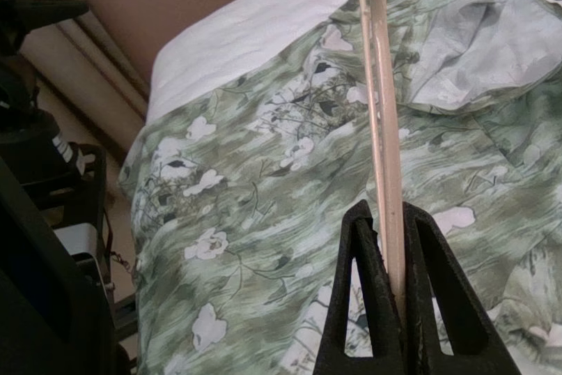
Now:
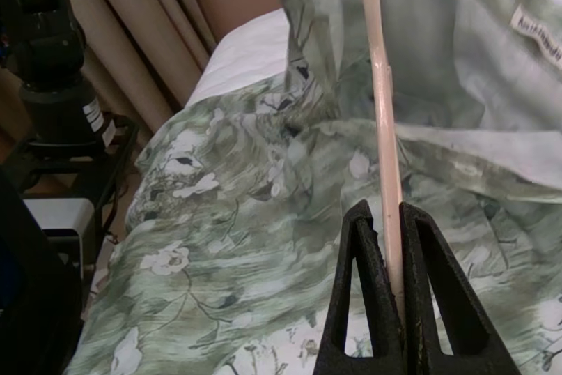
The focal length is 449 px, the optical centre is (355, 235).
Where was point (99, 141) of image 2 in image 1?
[74, 170]
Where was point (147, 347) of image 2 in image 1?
[228, 314]
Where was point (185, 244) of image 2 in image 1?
[220, 229]
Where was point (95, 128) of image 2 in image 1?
[67, 159]
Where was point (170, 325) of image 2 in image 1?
[239, 293]
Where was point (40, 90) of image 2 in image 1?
[7, 130]
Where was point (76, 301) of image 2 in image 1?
[108, 320]
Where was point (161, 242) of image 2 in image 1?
[193, 234]
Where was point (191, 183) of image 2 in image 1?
[194, 183]
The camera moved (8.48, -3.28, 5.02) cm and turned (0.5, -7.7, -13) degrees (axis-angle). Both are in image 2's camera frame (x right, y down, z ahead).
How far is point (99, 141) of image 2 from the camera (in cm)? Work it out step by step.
Same point in image 1: (74, 170)
Lens distortion: small
With the camera's turn undone = (74, 170) rotated by (-0.5, 7.7, 13) degrees = (171, 127)
Shift in x = 171 − 99 = 72 px
Pixels from centre = 171 − 355 = -184 px
Depth = (focal length × move right − pixels from centre × move ahead) ÷ shift = (449 × 8.48 − (-184) × 5.02) ÷ 72 = (3807.52 − (-923.68)) ÷ 72 = 4731.2 ÷ 72 = 65.7 cm
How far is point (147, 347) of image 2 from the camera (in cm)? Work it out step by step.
Same point in image 1: (228, 314)
Lens distortion: small
With the camera's turn undone = (228, 314) rotated by (-0.5, 7.7, 13) degrees = (276, 293)
Shift in x = 276 − 147 = 129 px
Pixels from centre = 276 − 355 = -79 px
Depth = (focal length × move right − pixels from centre × move ahead) ÷ shift = (449 × 8.48 − (-79) × 5.02) ÷ 129 = (3807.52 − (-396.58)) ÷ 129 = 4204.1 ÷ 129 = 32.6 cm
